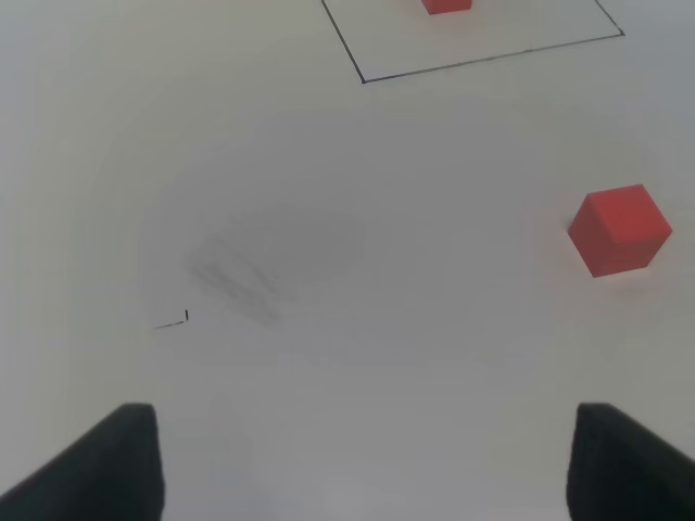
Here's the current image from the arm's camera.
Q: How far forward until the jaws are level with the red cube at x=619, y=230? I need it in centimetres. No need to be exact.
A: 28cm
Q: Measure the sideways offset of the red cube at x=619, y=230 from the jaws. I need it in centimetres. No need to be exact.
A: right by 16cm
